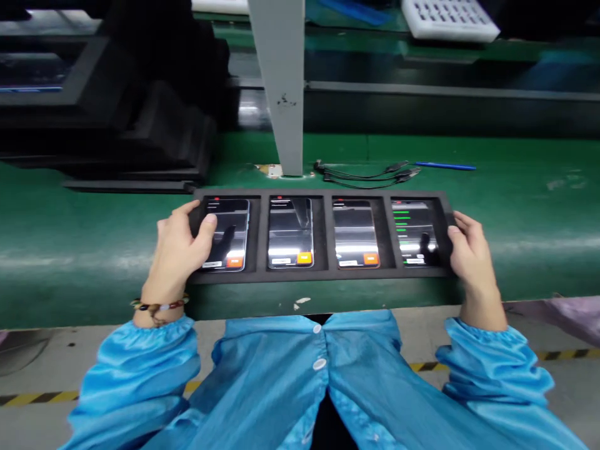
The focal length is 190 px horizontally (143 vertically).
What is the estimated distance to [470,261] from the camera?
279 mm

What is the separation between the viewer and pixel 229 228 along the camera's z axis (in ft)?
1.305

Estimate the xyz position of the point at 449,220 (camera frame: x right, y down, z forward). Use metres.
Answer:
(0.291, -0.012, 0.353)

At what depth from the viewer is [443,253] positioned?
0.345m

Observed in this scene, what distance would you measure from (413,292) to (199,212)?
43.3cm

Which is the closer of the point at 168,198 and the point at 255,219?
the point at 255,219

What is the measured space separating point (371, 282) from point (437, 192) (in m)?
0.274

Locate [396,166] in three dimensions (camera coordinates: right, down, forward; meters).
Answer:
(0.215, -0.174, 0.414)

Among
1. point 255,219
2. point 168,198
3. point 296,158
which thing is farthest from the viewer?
point 168,198

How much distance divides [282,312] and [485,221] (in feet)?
1.591

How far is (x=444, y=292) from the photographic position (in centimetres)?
33.8

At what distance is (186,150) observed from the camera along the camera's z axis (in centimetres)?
33.3

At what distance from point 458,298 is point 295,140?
0.447 meters

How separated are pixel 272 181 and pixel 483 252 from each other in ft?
1.346

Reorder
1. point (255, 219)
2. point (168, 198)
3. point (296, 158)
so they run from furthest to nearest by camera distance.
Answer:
point (168, 198) → point (255, 219) → point (296, 158)

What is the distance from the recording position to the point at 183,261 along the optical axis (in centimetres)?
29.4

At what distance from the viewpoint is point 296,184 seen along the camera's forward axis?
40.5cm

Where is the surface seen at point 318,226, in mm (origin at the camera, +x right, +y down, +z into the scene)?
(36, 4, 371)

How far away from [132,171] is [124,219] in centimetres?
14.5

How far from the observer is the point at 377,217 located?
1.225ft

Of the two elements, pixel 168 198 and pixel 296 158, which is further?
pixel 168 198

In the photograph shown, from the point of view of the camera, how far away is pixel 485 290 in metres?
0.271
